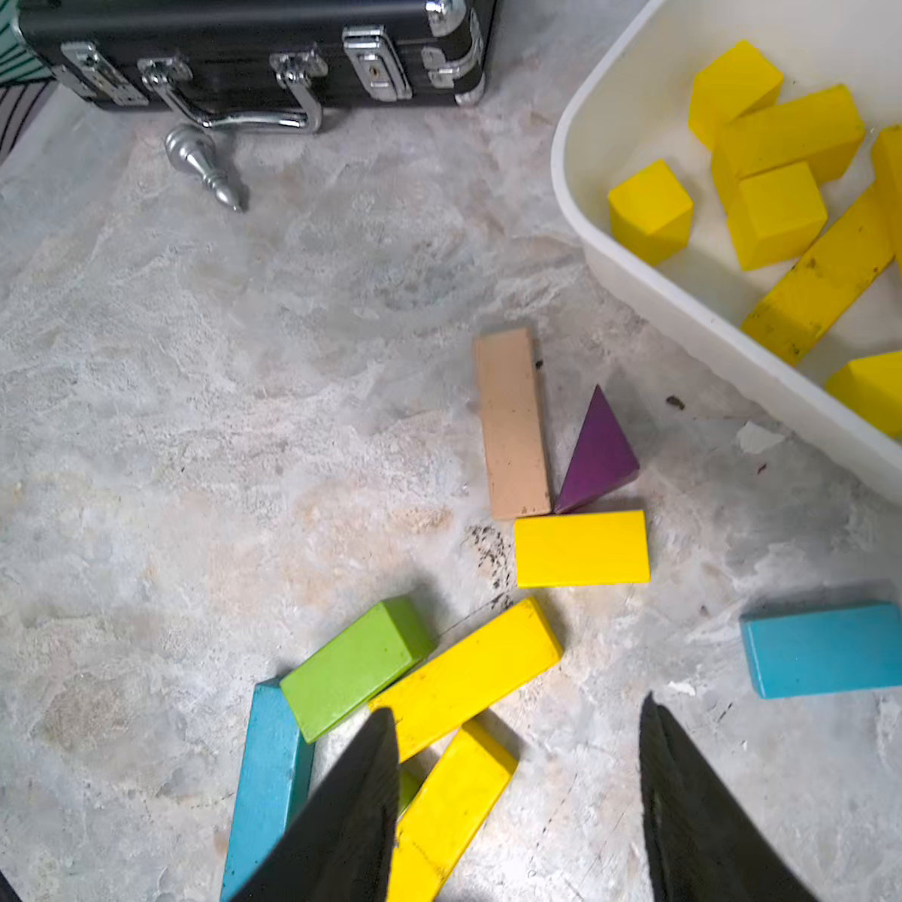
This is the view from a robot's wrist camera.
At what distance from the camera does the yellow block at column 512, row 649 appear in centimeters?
22.9
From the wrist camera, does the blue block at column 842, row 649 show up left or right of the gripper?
right
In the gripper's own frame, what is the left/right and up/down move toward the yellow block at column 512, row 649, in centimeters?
right 0.1 and down 9.2
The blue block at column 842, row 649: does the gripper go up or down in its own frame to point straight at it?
down
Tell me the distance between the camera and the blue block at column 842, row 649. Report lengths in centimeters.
20.5
